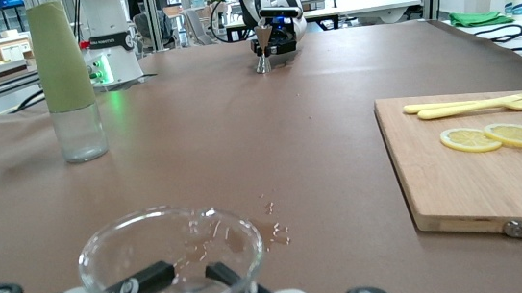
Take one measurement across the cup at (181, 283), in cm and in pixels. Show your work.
True size ≈ 5.5 cm
Opposite edges: (84, 283), (255, 283)
Size in the image = 255 - 84 = 171 px
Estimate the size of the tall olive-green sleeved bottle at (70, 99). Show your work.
True size ≈ 22.9 cm
Opposite edges: (43, 4), (88, 159)
Size in the image = sqrt((88 - 43)^2 + (159 - 4)^2) = 161 px
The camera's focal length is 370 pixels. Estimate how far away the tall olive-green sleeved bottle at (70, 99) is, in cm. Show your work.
Distance from the camera = focal length * true size / size in the image = 370 * 22.9 / 161 = 52.6 cm
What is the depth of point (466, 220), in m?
0.293
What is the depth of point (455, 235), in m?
0.297
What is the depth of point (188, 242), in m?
0.184
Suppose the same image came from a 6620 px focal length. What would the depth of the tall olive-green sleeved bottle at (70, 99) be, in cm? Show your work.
Distance from the camera = focal length * true size / size in the image = 6620 * 22.9 / 161 = 941.6 cm
